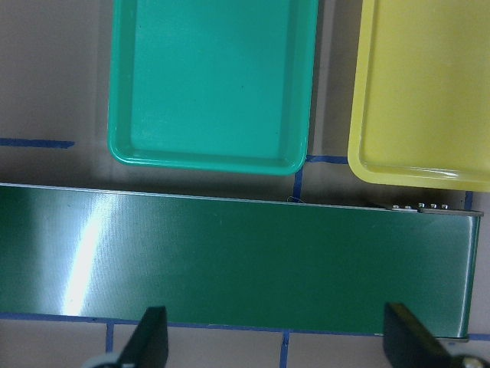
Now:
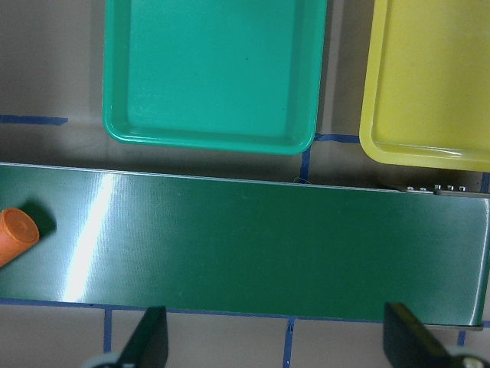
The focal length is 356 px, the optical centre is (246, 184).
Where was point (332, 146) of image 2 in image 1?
[323, 167]
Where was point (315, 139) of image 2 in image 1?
[307, 160]
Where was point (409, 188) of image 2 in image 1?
[394, 207]
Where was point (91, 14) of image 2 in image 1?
[98, 46]
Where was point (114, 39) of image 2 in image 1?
[119, 69]
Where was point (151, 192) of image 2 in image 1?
[153, 211]
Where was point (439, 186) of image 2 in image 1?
[422, 204]
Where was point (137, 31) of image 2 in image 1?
[140, 62]
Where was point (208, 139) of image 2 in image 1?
[206, 161]
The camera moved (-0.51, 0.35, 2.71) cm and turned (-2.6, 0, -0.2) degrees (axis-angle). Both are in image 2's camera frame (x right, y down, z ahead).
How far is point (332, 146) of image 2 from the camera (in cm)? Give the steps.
Same point in image 1: (323, 167)
Lens distortion: small
Without the rotation = (323, 167) rotated by (2.6, 0, 0.2) degrees = (323, 151)
Parallax in x = 323 − 332 = -9 px, too small to triangulate
Depth ≈ 45.1 cm
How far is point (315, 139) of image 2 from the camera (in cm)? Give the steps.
Same point in image 1: (307, 160)
Lens distortion: small
Without the rotation = (307, 160) rotated by (2.6, 0, 0.2) degrees = (307, 144)
Parallax in x = 307 − 315 = -8 px, too small to triangulate
Depth ≈ 44.9 cm
